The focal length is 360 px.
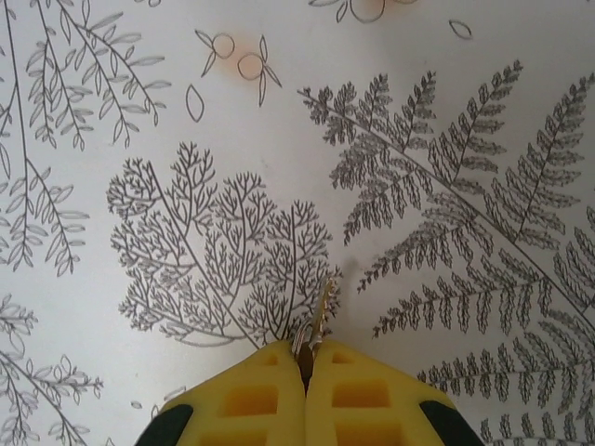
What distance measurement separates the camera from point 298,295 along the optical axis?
3.73 inches

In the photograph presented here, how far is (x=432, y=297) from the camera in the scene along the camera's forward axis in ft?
0.304

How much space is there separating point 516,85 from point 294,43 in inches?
2.22

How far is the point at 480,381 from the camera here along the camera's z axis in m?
0.093

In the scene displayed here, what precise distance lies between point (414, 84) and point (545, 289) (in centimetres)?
6.1

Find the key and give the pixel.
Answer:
(321, 311)

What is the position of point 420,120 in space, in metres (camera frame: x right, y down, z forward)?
(0.030, -0.026, 0.091)

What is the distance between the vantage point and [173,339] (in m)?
0.098

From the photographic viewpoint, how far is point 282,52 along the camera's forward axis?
92mm

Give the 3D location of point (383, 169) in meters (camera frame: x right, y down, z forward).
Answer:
(0.021, -0.013, 0.092)

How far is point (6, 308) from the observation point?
0.100 metres

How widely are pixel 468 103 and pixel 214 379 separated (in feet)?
0.285

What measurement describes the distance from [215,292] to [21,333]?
0.057m

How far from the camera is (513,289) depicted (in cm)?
9.1

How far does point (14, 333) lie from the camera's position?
3.96 inches
